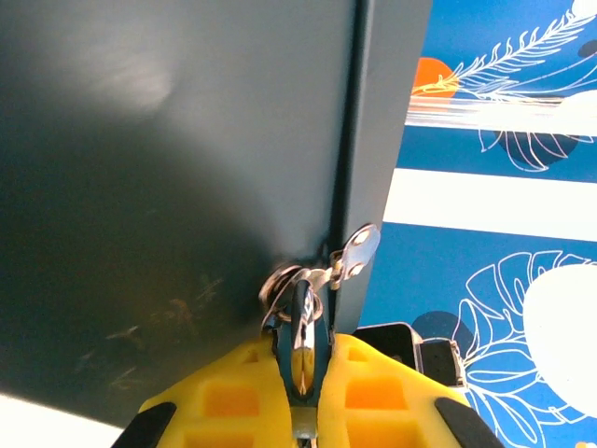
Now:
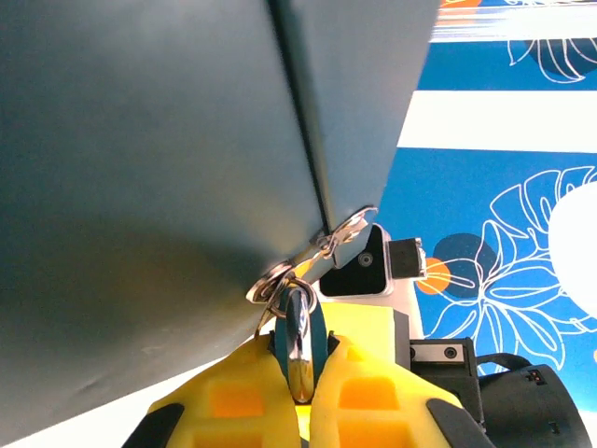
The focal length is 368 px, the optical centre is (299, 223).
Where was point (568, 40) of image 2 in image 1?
[532, 134]
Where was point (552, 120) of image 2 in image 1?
[521, 205]
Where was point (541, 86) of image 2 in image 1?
[509, 172]
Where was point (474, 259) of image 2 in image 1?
[451, 339]
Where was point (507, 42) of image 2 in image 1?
[478, 131]
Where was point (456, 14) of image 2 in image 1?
[432, 102]
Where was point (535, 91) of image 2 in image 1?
[504, 176]
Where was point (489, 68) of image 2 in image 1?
[462, 153]
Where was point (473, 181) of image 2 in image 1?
[449, 259]
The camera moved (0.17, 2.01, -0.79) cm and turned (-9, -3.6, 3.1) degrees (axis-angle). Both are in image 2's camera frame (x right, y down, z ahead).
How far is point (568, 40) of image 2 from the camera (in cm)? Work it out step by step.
Same point in image 1: (532, 134)
Lens distortion: small
Without the rotation = (532, 134) rotated by (9, 3.6, -3.1) degrees = (573, 49)
Parallax in y = 49 - 40 = 9 px, too small to triangulate
Estimated depth ≈ 65.3 cm
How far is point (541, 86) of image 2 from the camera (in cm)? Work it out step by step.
Same point in image 1: (509, 172)
Lens distortion: small
Without the rotation = (509, 172) rotated by (9, 3.6, -3.1) degrees = (545, 95)
Parallax in y = 95 - 86 = 9 px, too small to triangulate
Estimated depth ≈ 64.9 cm
